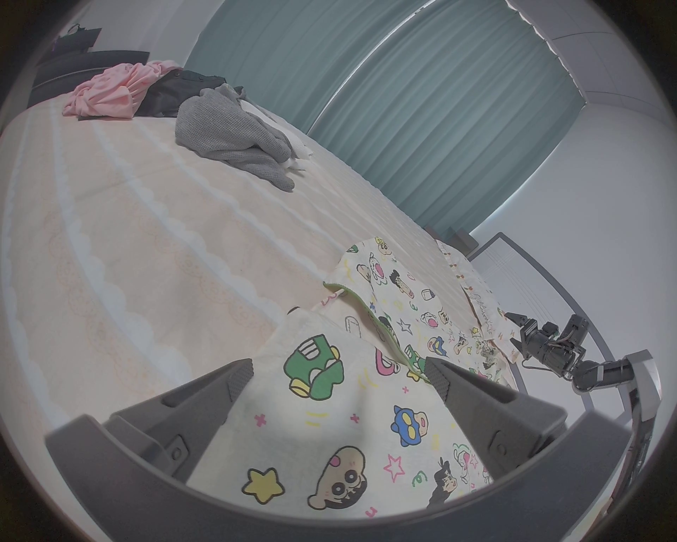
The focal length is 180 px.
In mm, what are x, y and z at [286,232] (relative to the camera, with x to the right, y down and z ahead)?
(-62, -47, 217)

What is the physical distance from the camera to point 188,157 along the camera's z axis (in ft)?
0.61

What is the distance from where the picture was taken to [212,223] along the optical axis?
153mm

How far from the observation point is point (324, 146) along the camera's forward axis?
4.124 feet

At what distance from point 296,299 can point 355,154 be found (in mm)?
1449

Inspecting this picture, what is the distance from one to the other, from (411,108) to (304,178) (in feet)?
4.25

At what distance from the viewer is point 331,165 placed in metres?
0.72

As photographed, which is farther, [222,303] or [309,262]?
[309,262]

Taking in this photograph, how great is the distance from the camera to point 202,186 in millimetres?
174

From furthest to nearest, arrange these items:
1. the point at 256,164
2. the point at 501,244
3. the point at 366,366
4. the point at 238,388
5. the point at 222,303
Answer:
the point at 501,244 > the point at 256,164 > the point at 366,366 > the point at 222,303 > the point at 238,388

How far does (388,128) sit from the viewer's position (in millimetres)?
1115

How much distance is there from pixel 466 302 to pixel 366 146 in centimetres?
125.7

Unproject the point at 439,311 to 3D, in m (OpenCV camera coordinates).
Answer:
(0.217, 0.084, 0.349)

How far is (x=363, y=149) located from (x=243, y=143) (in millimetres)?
1289

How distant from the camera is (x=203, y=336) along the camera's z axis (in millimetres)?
93

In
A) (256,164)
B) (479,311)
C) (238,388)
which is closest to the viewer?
(238,388)

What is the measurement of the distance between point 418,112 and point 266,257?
1.57 meters

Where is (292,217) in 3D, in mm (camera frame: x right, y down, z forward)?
(-63, -75, 248)

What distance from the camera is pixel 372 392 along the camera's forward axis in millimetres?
140

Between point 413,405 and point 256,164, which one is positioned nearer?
point 413,405

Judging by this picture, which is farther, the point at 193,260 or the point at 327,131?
the point at 327,131

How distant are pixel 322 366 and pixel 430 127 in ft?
5.35

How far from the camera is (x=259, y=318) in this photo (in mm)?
127
